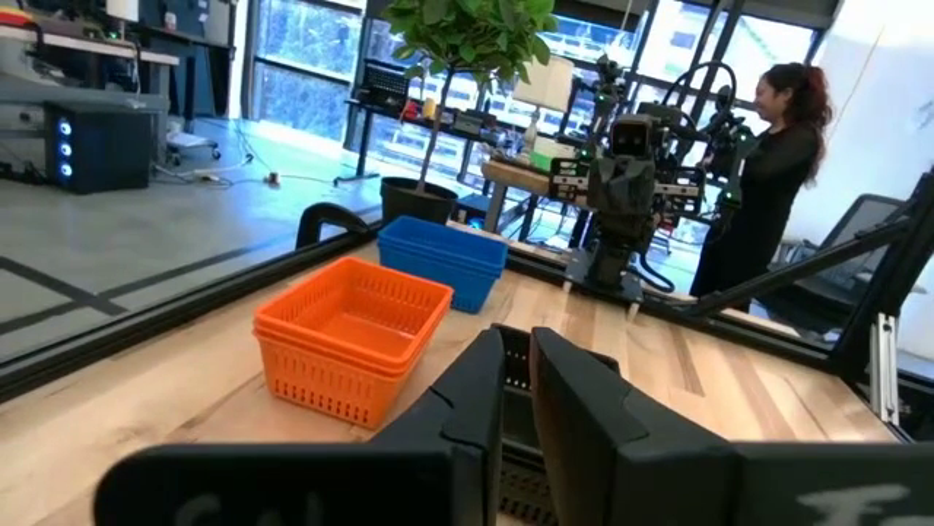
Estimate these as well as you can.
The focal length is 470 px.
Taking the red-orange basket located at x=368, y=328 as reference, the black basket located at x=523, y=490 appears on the right side in the photo.
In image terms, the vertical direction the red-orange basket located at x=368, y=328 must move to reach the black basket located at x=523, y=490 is down.
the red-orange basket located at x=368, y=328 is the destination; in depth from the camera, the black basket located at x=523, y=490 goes farther
